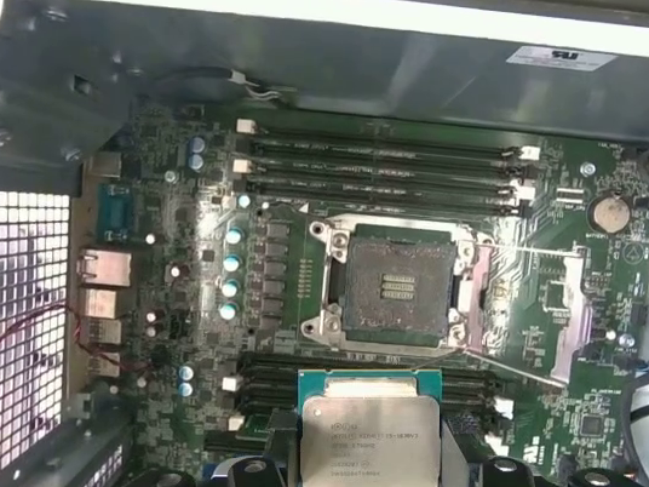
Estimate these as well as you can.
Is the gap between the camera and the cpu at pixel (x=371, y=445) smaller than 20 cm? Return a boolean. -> true
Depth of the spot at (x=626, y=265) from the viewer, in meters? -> 0.268 m
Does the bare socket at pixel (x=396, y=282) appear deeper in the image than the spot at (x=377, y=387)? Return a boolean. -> true
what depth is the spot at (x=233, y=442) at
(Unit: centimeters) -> 27.1 cm
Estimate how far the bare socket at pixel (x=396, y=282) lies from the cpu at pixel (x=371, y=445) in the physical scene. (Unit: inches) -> 5.2 in
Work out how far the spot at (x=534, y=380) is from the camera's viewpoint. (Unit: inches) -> 10.7 in
